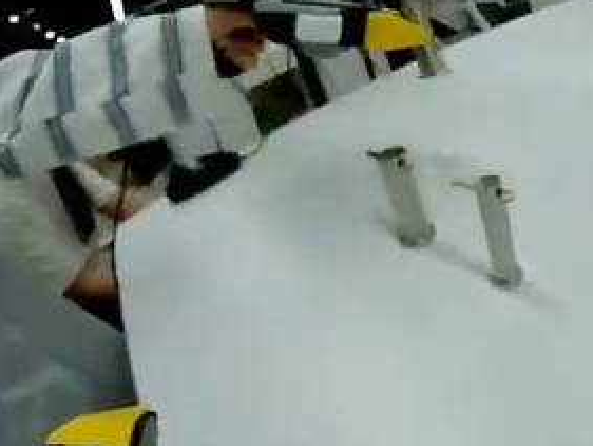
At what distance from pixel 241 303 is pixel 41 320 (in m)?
0.16

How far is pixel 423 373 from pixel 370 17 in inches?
9.29

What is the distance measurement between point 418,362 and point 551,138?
0.812 feet

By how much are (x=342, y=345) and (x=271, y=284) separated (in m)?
0.10

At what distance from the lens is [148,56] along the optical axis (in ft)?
1.09

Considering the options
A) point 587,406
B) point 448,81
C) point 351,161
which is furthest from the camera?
point 448,81

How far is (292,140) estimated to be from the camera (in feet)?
1.96

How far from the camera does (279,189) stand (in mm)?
469

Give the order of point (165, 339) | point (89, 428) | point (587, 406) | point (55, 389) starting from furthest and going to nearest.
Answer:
1. point (165, 339)
2. point (55, 389)
3. point (587, 406)
4. point (89, 428)

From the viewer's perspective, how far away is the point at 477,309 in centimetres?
21.9

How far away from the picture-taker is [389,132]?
487mm

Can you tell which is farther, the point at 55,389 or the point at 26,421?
the point at 55,389

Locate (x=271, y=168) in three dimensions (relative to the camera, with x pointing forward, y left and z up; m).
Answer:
(0.539, 0.031, 0.065)

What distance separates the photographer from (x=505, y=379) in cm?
17.6

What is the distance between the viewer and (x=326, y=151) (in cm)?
51.1

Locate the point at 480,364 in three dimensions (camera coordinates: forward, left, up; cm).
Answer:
(19.0, -8.3, -6.7)

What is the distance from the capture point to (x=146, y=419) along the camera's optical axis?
0.10 meters

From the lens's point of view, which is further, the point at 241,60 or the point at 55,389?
the point at 241,60

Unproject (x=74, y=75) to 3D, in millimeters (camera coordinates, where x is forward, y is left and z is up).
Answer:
(332, 191, 120)

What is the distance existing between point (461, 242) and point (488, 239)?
57 mm

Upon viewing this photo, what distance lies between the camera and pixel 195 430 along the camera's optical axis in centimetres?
23.1

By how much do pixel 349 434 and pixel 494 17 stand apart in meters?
3.70

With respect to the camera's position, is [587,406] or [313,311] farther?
[313,311]
